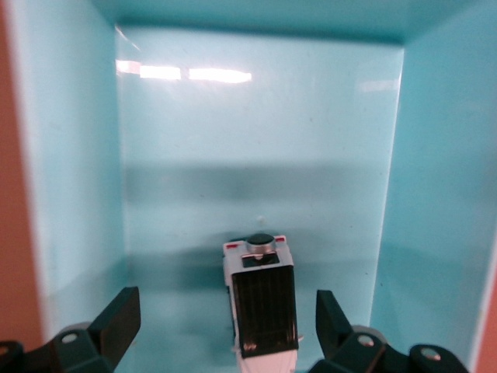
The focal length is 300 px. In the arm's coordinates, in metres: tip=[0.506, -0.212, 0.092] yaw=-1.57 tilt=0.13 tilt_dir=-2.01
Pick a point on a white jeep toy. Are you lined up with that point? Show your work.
White jeep toy: at (260, 304)
Where the gripper would land: (225, 253)
Offset right in the image ≈ 0.022 m
Offset up in the image ≈ -0.028 m
Image right, in the arm's axes = (cos(yaw), sin(yaw)) = (cos(-1.57), sin(-1.57)) = (0.001, -1.000)
Image up, in the arm's axes = (-sin(yaw), cos(yaw)) = (1.000, 0.001)
Move = offset right × image right + offset up × image up = 0.022 × (0.001, -1.000) + (-0.028) × (1.000, 0.001) = (-0.028, -0.022) m
Target = tip + move = (0.506, -0.212) + (-0.028, -0.022) = (0.478, -0.234) m
Distance to move = √((-0.028)² + (-0.022)²) = 0.036 m
Lined up (within 0.02 m)? 0.036 ≥ 0.02, so no
